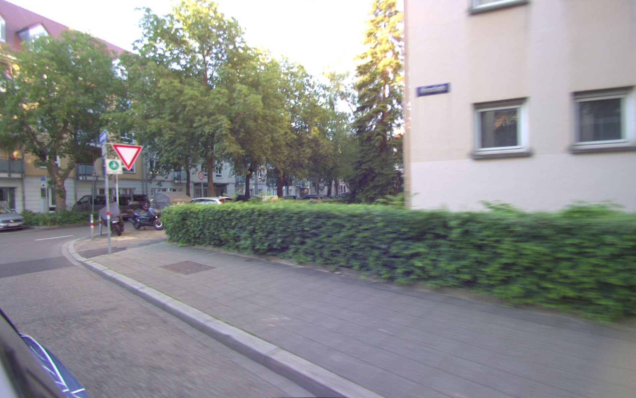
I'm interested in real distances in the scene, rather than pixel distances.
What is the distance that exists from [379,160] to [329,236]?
19.7m

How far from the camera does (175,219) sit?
9.64 m

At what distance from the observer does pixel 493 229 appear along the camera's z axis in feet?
13.4

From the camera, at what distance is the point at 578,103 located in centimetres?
595

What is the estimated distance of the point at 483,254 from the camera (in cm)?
425

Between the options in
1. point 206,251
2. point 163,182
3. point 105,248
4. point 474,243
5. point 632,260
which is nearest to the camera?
point 632,260

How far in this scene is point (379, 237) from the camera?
523cm

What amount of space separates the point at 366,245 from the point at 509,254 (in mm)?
2051

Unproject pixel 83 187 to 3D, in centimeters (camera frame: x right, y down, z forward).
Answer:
(-1977, -85, 2850)

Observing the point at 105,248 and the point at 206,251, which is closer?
the point at 206,251

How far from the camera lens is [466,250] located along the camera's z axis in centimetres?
434

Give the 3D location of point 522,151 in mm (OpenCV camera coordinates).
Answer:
(4009, -860, 6335)

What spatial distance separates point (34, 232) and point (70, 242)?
757 cm

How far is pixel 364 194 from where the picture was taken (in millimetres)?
25156

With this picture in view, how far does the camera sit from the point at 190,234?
964 cm

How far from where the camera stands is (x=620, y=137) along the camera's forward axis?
682 cm

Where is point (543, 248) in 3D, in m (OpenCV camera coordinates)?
(2.59, 0.55, 3.73)

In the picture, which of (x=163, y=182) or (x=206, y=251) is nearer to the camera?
(x=206, y=251)

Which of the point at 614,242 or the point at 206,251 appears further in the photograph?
the point at 206,251

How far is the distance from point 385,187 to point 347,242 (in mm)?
19275

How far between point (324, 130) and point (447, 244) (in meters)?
27.0

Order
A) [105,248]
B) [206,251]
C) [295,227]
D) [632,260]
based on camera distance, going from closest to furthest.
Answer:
[632,260] < [295,227] < [206,251] < [105,248]

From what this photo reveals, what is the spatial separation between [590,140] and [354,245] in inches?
183
